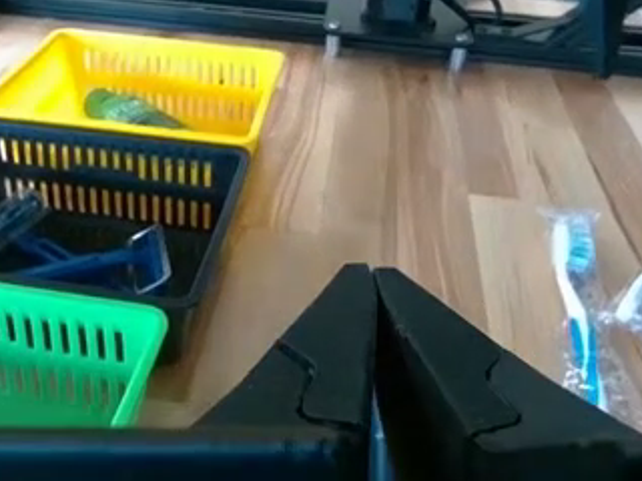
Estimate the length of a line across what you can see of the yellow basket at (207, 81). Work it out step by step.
Actual size ≈ 15.6 cm
Edge pixels: (14, 68), (266, 102)
Apparent size = √((266 - 14)² + (102 - 68)²) = 254 px
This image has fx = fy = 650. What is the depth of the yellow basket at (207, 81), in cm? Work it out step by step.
Distance = focal length · actual size / apparent size = 650 · 15.6 / 254 = 39.9 cm
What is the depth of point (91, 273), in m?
0.31
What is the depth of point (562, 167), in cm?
43.7
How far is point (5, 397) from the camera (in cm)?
26.1
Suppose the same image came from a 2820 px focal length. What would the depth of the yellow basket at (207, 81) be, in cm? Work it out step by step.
Distance = focal length · actual size / apparent size = 2820 · 15.6 / 254 = 173.2 cm
